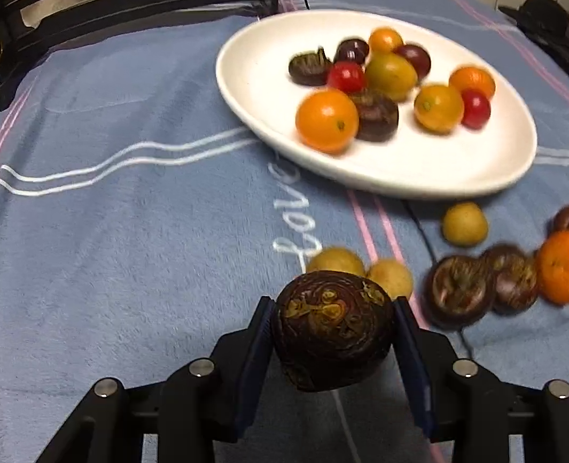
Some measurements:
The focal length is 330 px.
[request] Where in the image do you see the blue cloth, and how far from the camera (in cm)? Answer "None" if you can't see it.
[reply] <122, 258>, 16cm
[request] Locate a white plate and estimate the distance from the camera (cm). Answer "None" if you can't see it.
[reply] <443, 172>, 20cm
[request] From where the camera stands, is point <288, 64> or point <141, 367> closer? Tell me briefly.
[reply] Should be point <141, 367>.
